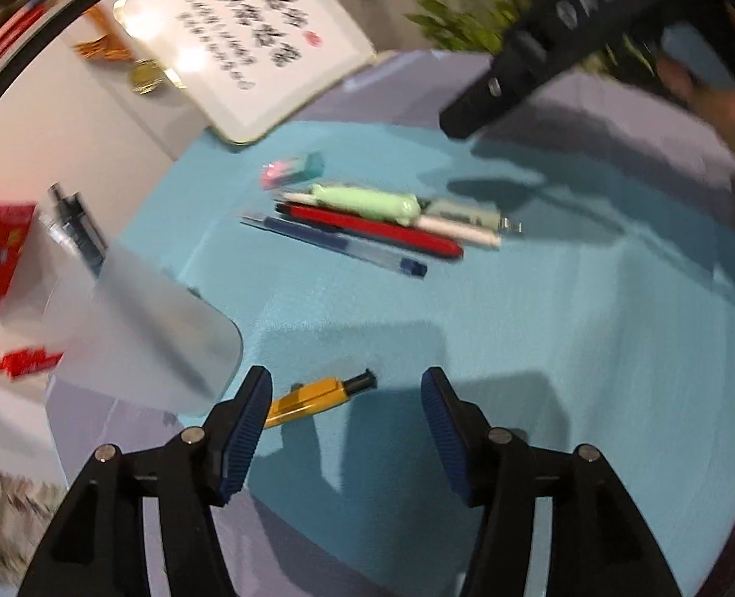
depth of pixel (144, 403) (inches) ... 4.6
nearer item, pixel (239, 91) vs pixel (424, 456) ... pixel (424, 456)
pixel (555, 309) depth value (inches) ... 4.9
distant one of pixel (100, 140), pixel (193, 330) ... pixel (100, 140)
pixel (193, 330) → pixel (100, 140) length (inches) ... 19.4
